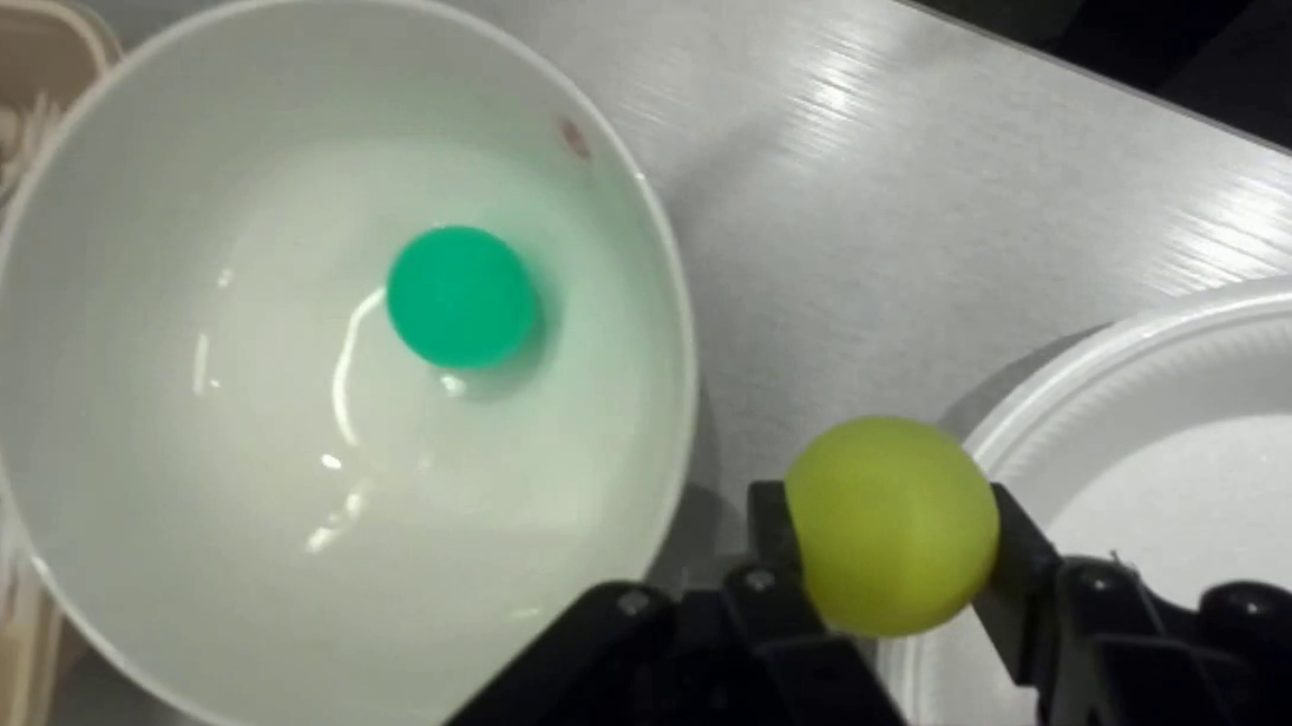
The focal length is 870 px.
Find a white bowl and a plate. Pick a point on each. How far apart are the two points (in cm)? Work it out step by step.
White bowl: pixel (224, 592), depth ≈ 23.9 cm
Plate: pixel (1264, 521), depth ≈ 25.1 cm
Offset across the image ≈ 29.5 cm
Depth offset = 25.1 - 23.9 = 1.2 cm
Distance = √(offset across the image² + depth offset²) = √(29.5² + 1.2²) = 29.5 cm
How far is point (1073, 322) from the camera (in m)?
0.26
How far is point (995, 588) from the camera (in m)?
0.15
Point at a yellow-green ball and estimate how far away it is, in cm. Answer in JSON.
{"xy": [893, 521], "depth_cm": 14.8}
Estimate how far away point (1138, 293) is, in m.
0.26
